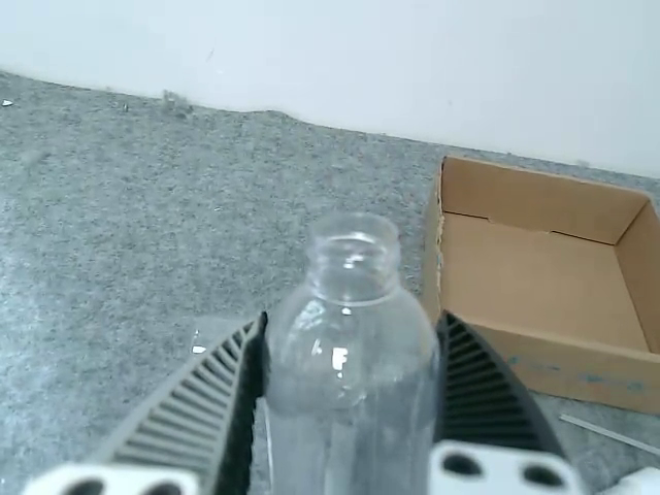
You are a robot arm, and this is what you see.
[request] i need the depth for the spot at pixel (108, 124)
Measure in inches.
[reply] 18.0 in
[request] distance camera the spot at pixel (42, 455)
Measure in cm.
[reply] 23.2 cm
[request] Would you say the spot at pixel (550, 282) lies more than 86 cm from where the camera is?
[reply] no
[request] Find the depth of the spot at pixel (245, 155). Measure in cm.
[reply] 44.1 cm
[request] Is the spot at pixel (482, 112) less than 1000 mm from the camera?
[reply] yes
